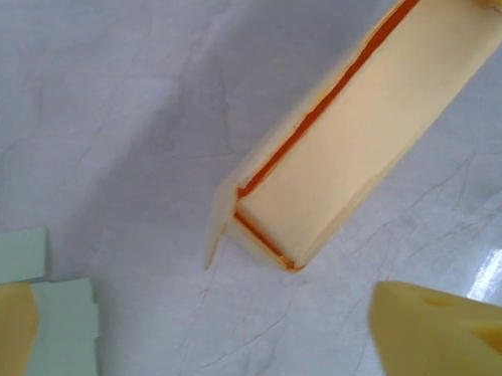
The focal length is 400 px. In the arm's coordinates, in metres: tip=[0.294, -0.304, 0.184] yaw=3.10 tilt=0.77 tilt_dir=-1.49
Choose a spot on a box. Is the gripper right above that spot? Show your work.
Box: pixel (365, 123)
Spot straight below the gripper: (231, 288)
Error right in the image ~ 0.061 m
Error up in the image ~ 0.067 m
Image right, in the arm's axes = (cos(yaw), sin(yaw)) = (cos(3.10), sin(3.10)) = (-0.999, 0.042)
Image up, in the arm's axes = (-sin(yaw), cos(yaw)) = (-0.042, -0.999)
Move = error right * image right + error up * image up = 0.061 * (-0.999, 0.042) + 0.067 * (-0.042, -0.999) = (-0.064, -0.064) m
Goal = tip + move = (0.294, -0.304) + (-0.064, -0.064) = (0.230, -0.368) m
Distance to move = sqrt((-0.064)**2 + (-0.064)**2) = 0.091 m
Lined up (within 0.02 m)? 0.091 >= 0.02, so no
